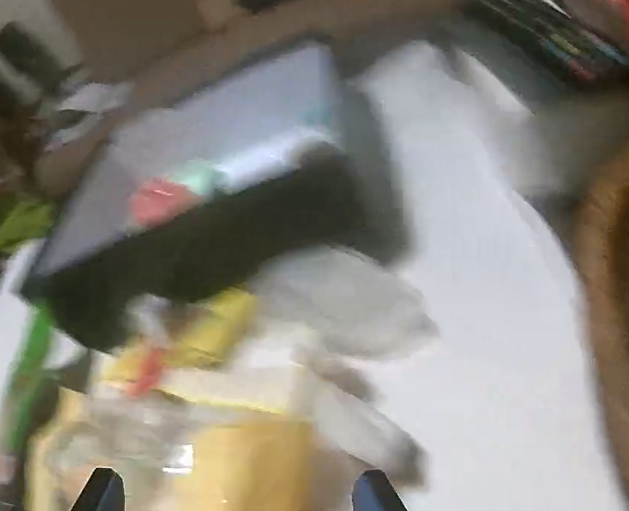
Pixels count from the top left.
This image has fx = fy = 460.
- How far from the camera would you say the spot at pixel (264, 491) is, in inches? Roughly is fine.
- I'd say 8 inches.
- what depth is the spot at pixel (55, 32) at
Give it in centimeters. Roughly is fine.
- 146 centimeters or so.
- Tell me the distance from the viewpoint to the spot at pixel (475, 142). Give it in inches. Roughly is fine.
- About 17 inches from the camera.
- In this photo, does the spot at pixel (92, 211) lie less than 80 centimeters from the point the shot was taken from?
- yes
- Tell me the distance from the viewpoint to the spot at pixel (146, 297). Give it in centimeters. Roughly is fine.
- 36 centimeters from the camera.
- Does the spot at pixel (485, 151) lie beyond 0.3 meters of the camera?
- yes
